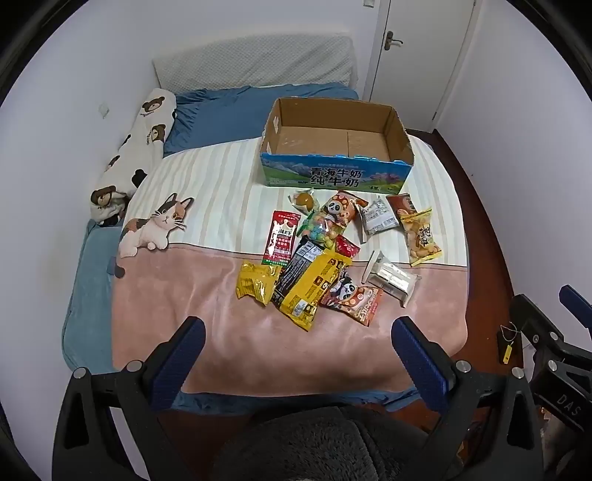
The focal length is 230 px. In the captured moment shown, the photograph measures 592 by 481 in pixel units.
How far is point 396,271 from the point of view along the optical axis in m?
0.339

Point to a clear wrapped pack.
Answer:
(390, 278)

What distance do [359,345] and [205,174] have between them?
42.6cm

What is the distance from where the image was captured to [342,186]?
37.7 cm

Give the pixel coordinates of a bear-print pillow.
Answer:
(137, 152)

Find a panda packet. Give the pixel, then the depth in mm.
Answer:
(352, 300), 320 mm

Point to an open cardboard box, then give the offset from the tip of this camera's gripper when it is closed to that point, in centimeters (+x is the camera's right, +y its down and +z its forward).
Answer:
(335,172), offset (6.1, -16.8, 21.6)

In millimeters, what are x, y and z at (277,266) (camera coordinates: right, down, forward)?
(-31, 17, 346)

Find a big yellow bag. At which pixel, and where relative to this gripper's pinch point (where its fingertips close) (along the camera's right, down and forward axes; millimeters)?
(313, 285), offset (22, 8, 193)

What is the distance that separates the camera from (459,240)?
1.151ft

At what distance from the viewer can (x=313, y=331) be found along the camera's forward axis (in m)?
0.319

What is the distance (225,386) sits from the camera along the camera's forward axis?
1.007 feet

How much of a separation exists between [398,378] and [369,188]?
328 millimetres

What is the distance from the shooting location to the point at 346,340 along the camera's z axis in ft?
1.038

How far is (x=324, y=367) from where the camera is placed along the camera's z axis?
1.013 ft

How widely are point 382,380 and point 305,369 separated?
131 millimetres

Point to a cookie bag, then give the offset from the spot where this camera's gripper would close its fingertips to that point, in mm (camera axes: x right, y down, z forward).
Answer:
(422, 237), offset (213, -66, 217)

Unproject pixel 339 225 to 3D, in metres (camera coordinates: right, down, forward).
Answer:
(0.067, -0.048, 0.363)

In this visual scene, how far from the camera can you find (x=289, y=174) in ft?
1.177

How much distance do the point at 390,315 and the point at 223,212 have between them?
1.076 feet
